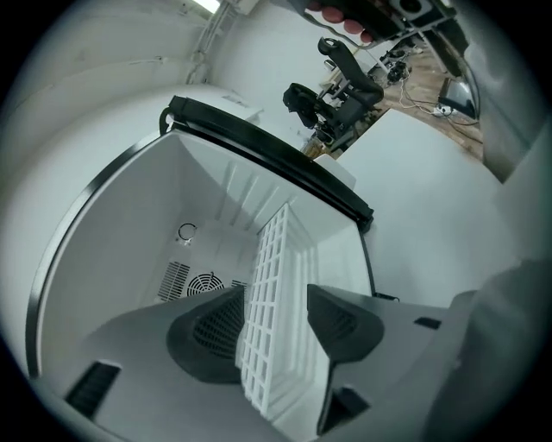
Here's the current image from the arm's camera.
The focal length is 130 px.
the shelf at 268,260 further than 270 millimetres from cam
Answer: no
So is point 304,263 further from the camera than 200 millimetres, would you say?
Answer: yes
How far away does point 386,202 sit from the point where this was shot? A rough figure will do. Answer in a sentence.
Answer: From the viewpoint of this photo, point 386,202 is 278 millimetres away.
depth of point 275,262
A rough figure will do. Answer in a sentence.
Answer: By my estimate, point 275,262 is 201 millimetres from the camera.
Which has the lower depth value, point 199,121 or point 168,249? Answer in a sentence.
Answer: For point 199,121 versus point 168,249, closer to the camera is point 199,121.
